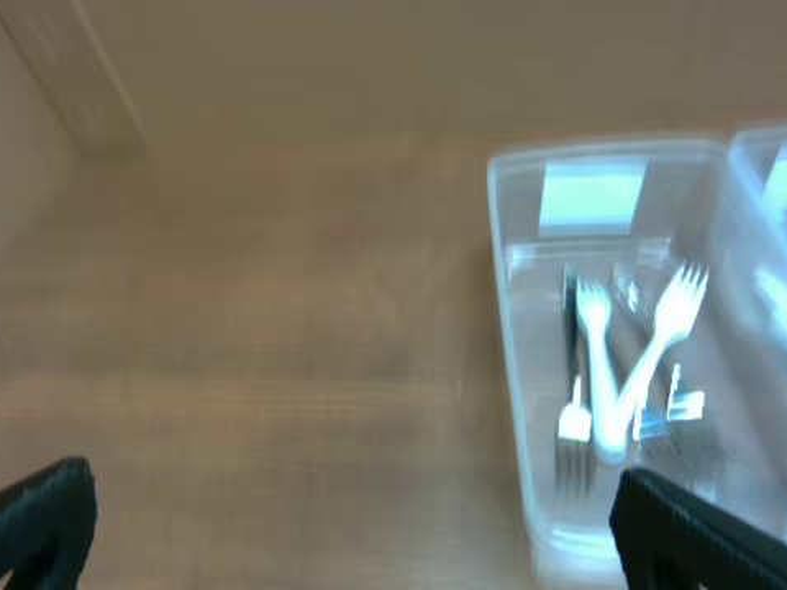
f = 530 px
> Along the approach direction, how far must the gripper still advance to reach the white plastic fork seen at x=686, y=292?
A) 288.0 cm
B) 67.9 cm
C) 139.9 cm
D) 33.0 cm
D)
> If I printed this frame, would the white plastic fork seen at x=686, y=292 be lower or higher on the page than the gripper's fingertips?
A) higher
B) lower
A)
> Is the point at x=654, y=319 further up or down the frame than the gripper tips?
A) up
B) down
A)
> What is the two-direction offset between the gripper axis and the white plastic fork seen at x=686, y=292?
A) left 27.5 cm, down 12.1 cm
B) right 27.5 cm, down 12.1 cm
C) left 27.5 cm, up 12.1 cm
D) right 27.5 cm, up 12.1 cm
B)
